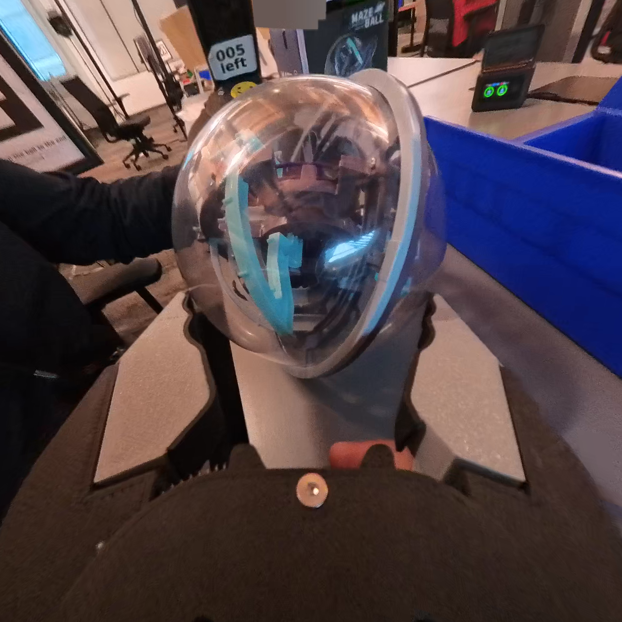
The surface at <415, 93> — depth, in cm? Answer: I'd estimate 59.4 cm.
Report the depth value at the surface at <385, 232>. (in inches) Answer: Depth: 3.7 in.
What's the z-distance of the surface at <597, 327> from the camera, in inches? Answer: Roughly 6.0 in from the viewpoint.
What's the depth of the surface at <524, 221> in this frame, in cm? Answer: About 16.6 cm.
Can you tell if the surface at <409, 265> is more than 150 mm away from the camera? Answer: no
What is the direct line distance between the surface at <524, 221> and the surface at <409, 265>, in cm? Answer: Just about 13.3 cm.
